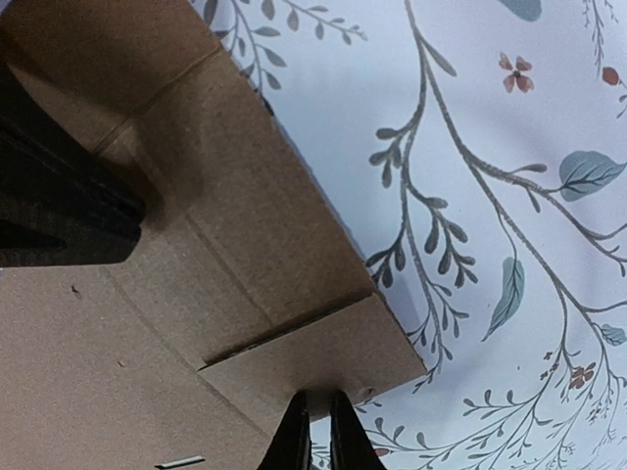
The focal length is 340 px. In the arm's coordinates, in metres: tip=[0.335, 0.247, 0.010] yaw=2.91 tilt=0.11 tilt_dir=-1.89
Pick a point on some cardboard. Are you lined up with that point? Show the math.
Cardboard: pixel (242, 263)
Where the gripper would land: (319, 401)
Gap right in the picture ≈ -0.018 m
Gap up in the picture ≈ 0.048 m
Picture right, in the arm's axes = (cos(yaw), sin(yaw)) = (cos(2.91), sin(2.91)) = (-0.973, 0.230)
Picture up, in the arm's axes = (-sin(yaw), cos(yaw)) = (-0.230, -0.973)
Move = gap right · picture right + gap up · picture up = -0.018 · (-0.973, 0.230) + 0.048 · (-0.230, -0.973) = (0.006, -0.051) m
Goal = tip + move = (0.335, 0.247) + (0.006, -0.051) = (0.341, 0.196) m
Length of the move = √(0.006² + (-0.051)²) = 0.051 m
Lined up (within 0.02 m)? 0.051 ≥ 0.02, so no
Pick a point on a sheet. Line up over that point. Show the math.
Sheet: pixel (456, 126)
Where the gripper would land: (319, 401)
Gap right in the picture ≈ 0.034 m
Gap up in the picture ≈ 0.080 m
Picture right, in the arm's axes = (cos(yaw), sin(yaw)) = (cos(2.91), sin(2.91)) = (-0.973, 0.230)
Picture up, in the arm's axes = (-sin(yaw), cos(yaw)) = (-0.230, -0.973)
Move = gap right · picture right + gap up · picture up = 0.034 · (-0.973, 0.230) + 0.080 · (-0.230, -0.973) = (-0.051, -0.070) m
Goal = tip + move = (0.335, 0.247) + (-0.051, -0.070) = (0.284, 0.177) m
Length of the move = √((-0.051)² + (-0.070)²) = 0.087 m
Already lined up (within 0.02 m)? 0.087 ≥ 0.02, so no
